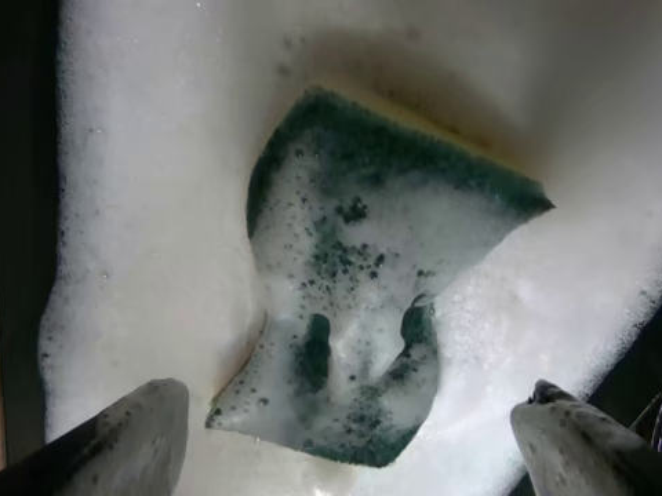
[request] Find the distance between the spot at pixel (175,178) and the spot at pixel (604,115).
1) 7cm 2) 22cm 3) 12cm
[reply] 3)
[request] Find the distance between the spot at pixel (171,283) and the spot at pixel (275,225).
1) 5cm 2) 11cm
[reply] 1)
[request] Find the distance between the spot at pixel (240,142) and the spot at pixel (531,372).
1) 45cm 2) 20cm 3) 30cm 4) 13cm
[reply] 4)
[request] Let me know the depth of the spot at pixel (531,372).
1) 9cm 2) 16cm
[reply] 2)
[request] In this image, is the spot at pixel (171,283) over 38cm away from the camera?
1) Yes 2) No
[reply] 2)
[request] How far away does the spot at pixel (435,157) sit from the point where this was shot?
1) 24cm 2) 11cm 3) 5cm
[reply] 2)
